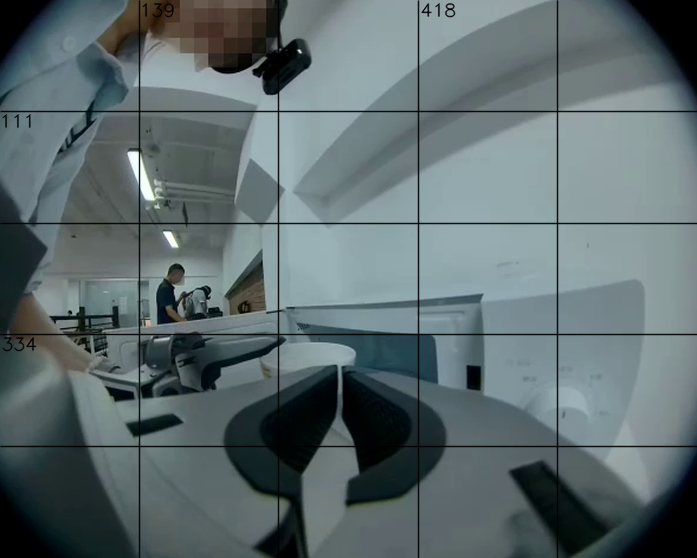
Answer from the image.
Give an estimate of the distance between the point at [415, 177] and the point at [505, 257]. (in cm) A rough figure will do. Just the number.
30
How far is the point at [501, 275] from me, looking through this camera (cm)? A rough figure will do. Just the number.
30
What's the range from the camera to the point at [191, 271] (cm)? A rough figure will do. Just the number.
354
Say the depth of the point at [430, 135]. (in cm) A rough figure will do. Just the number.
39
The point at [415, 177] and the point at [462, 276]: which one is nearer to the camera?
point at [462, 276]
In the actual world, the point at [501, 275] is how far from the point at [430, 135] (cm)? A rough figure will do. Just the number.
40
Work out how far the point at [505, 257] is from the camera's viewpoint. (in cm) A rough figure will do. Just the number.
29
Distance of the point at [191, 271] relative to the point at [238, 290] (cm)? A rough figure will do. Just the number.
229
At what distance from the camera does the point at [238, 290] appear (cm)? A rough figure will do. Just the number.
265
